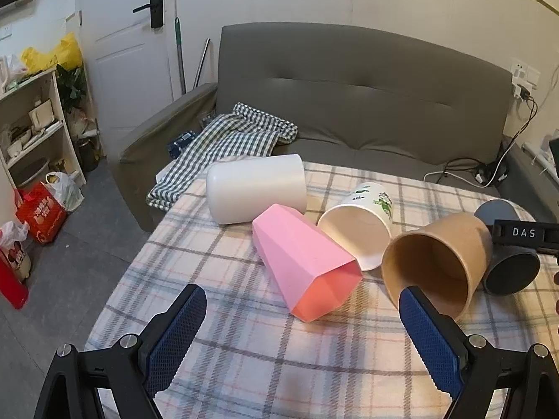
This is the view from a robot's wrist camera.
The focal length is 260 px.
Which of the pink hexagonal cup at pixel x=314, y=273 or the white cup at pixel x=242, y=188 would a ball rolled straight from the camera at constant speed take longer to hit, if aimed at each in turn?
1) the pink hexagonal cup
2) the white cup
2)
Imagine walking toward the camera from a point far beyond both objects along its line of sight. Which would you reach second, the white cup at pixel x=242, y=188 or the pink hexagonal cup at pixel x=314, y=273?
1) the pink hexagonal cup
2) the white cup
1)
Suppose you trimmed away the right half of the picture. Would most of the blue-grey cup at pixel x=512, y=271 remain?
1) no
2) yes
1)
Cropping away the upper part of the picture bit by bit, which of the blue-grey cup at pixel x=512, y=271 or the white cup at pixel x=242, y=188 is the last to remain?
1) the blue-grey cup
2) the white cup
1)
